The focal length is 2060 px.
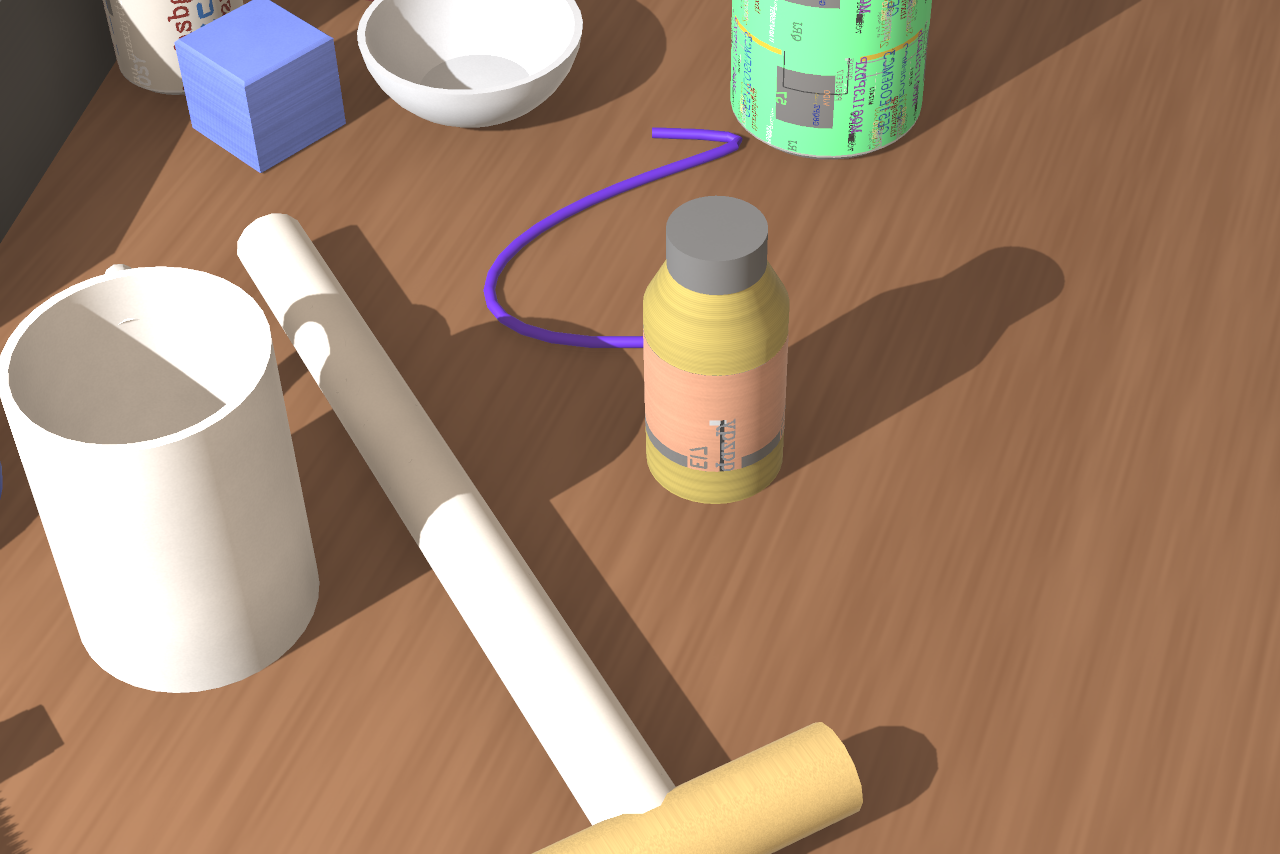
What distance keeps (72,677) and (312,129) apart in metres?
0.261

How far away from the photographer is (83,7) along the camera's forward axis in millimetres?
798

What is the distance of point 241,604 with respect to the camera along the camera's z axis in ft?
1.933

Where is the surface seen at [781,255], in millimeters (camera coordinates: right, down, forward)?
(51, -62, 741)

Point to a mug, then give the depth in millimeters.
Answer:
(175, 512), 554 millimeters

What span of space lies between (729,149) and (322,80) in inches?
6.14

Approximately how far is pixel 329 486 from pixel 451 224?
13.5 cm

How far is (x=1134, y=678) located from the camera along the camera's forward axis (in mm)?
604

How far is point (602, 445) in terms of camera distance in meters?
0.675

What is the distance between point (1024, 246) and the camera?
2.434 feet

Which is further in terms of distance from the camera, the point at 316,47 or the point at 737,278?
the point at 316,47

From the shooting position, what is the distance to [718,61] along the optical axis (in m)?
0.826

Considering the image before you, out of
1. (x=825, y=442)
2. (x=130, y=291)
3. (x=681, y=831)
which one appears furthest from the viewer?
(x=825, y=442)

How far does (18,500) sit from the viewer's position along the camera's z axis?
662mm

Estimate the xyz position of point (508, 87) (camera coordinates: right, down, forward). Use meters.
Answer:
(-0.049, -0.126, 0.762)

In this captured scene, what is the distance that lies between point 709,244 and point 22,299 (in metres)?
0.274

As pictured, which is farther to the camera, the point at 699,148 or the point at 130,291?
the point at 699,148

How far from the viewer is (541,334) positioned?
2.324ft
